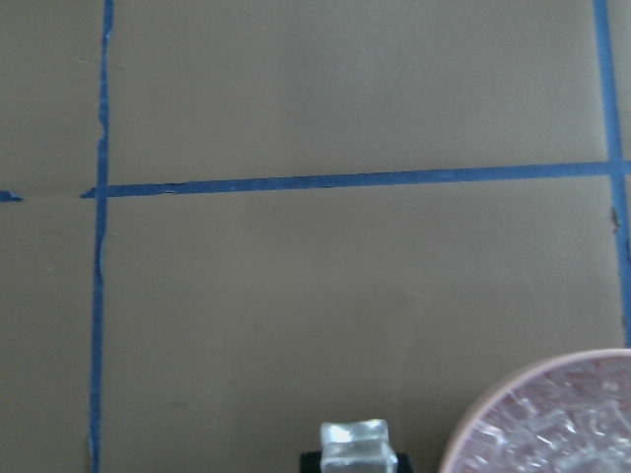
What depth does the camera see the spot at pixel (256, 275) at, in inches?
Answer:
14.2 inches.
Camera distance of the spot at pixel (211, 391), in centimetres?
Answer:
35.7 centimetres.
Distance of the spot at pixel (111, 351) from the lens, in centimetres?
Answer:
37.1 centimetres.
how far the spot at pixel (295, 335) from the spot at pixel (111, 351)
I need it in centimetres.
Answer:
15.2 centimetres.
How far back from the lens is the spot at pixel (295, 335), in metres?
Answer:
0.353 metres.
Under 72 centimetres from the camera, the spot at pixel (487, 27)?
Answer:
Yes.
